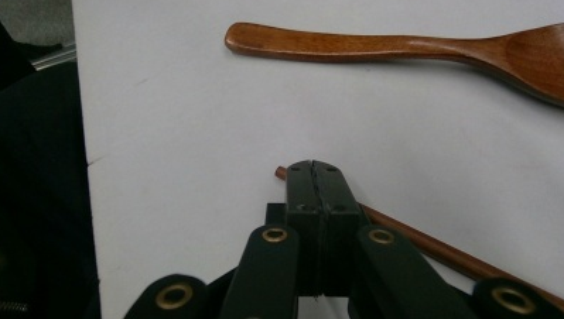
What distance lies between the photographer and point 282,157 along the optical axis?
0.12 m

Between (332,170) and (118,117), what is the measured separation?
106 millimetres

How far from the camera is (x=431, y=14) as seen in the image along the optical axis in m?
0.15

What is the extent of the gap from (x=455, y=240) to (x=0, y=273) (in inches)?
8.63

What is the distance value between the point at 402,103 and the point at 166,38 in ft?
0.40

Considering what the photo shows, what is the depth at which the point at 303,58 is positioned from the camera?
14.1 cm

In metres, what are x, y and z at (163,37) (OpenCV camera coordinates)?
(-0.062, -0.064, 0.161)

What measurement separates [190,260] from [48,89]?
238 millimetres

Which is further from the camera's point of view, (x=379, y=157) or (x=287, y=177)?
(x=379, y=157)

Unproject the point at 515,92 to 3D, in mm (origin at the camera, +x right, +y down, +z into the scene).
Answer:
(94, -27, 124)

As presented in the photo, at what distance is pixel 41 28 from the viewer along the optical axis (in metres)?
1.14

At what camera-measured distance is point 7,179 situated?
220 millimetres

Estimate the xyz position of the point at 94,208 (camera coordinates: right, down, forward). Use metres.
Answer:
(-0.076, 0.020, 0.123)

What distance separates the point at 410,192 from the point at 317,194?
0.155 ft

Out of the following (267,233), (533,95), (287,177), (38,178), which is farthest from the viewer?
(38,178)

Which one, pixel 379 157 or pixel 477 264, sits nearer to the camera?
pixel 477 264

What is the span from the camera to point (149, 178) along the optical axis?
0.13m

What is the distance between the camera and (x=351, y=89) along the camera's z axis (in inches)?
5.24

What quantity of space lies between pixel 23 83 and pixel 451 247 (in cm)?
33.3

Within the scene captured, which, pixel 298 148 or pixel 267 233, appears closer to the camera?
pixel 267 233

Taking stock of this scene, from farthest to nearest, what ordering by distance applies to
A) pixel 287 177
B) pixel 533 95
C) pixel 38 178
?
pixel 38 178
pixel 533 95
pixel 287 177

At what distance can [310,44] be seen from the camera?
13.8 centimetres

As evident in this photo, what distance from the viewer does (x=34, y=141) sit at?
233 mm
